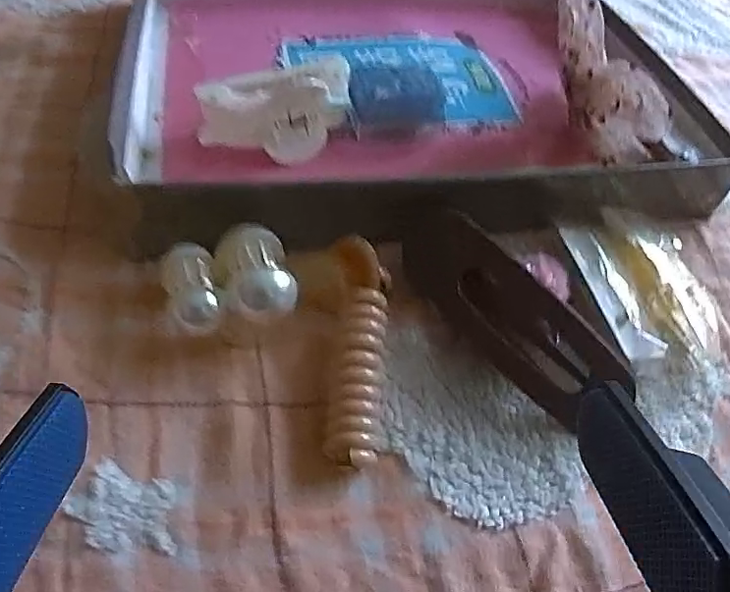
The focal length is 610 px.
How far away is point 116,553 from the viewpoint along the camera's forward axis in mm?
160

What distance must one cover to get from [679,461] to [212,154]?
0.757 ft

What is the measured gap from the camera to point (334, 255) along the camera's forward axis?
0.704 feet

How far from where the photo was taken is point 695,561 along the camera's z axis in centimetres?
6.9

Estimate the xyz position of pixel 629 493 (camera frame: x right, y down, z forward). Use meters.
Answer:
(0.044, 0.034, 0.090)

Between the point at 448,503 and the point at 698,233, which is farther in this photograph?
the point at 698,233

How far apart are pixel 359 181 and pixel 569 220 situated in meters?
0.097

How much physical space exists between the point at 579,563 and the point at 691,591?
0.416 ft

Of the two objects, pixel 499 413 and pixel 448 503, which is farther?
pixel 499 413

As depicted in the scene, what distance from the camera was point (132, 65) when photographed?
9.94 inches

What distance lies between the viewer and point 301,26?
340 mm

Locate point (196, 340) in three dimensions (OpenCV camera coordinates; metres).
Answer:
(-0.058, 0.016, 0.206)

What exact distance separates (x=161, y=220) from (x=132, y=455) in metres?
0.083

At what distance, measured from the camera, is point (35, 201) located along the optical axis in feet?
0.744

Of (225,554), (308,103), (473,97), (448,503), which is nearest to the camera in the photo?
(225,554)

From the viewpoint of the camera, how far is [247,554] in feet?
0.555

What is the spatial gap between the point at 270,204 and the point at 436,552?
130 mm

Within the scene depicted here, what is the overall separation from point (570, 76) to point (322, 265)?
0.518ft

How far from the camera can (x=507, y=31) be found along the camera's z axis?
1.228 feet

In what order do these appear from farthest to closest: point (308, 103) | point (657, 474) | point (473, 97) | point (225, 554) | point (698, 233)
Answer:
point (473, 97) → point (698, 233) → point (308, 103) → point (225, 554) → point (657, 474)

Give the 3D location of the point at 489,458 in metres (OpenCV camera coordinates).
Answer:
(0.043, 0.057, 0.201)

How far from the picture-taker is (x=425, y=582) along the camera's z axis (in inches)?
6.81
